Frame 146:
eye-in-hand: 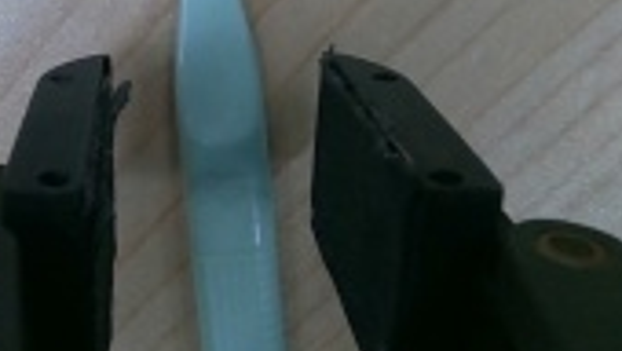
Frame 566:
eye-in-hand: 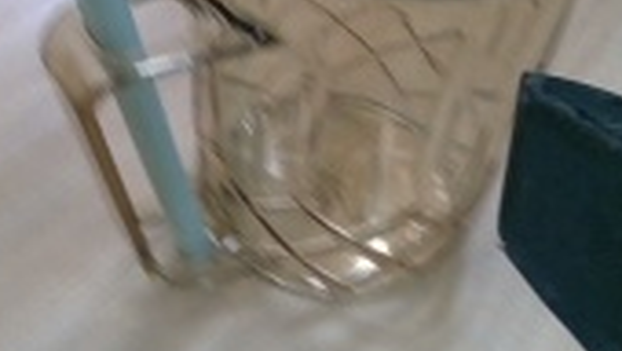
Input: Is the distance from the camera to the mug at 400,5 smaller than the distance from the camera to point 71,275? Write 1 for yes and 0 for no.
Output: 1
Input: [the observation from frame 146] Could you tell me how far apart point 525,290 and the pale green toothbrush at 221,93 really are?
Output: Approx. 5.5 cm.
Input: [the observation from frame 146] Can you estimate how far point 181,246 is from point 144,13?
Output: Approx. 3.6 cm.
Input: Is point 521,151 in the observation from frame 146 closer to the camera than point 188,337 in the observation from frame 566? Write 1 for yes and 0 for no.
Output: 1
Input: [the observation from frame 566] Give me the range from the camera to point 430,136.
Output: Approx. 15.7 cm.
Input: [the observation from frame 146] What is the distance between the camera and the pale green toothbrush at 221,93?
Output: Approx. 11.2 cm.
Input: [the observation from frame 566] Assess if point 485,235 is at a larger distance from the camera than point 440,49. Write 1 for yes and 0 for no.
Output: 1
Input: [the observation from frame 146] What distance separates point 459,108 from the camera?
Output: Approx. 12.2 cm.
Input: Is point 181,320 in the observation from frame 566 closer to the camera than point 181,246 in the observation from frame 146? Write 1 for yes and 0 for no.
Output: 0
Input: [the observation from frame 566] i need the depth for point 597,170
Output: Approx. 8.9 cm.
